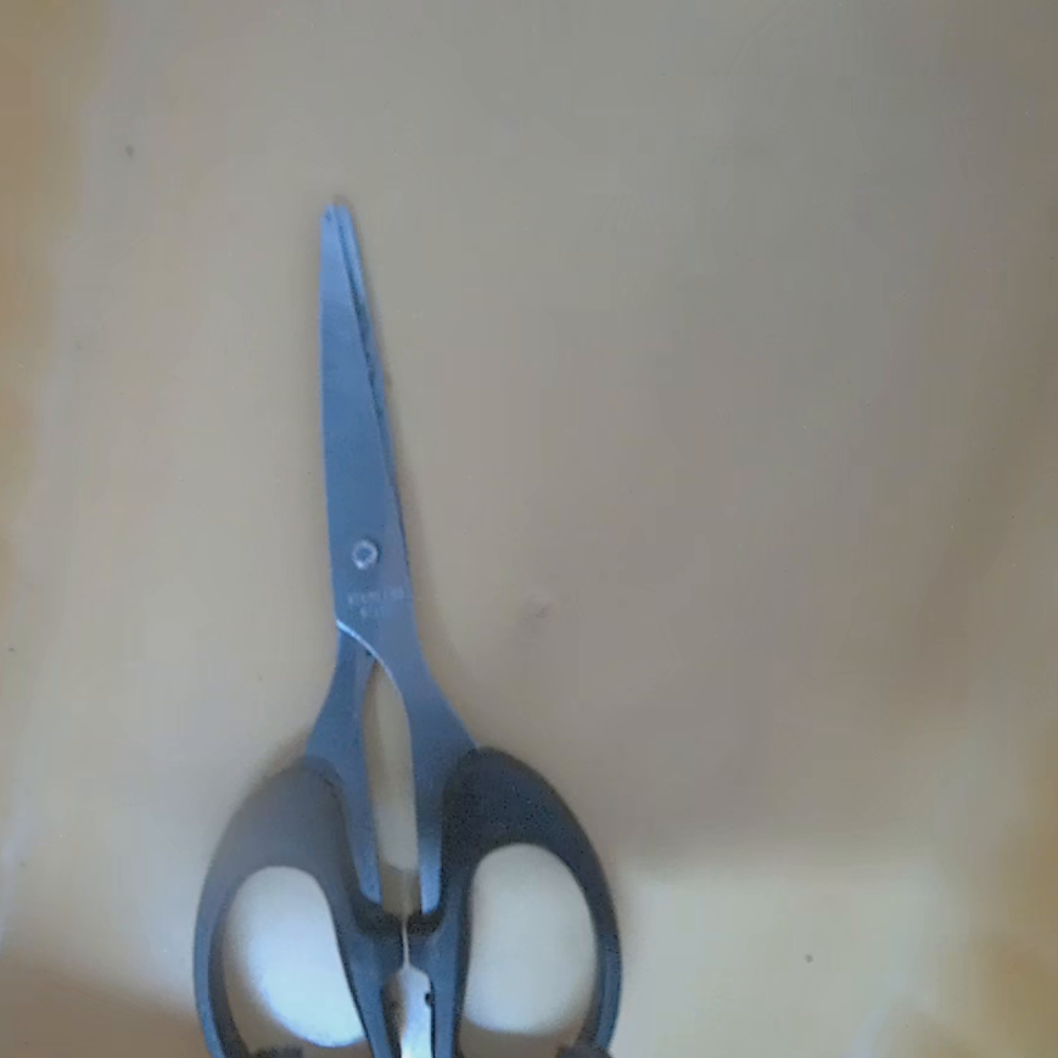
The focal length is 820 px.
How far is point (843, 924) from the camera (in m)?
0.12
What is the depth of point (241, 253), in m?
0.11
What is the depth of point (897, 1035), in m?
0.13
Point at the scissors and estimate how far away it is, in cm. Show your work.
Pixel: (481, 799)
Opposite edges: (331, 205), (407, 966)
Size in pixels = √((407 - 331)² + (966 - 205)²) = 765 px
True size ≈ 10.1 cm
Distance = focal length × true size / size in pixels = 820 × 10.1 / 765 = 10.8 cm
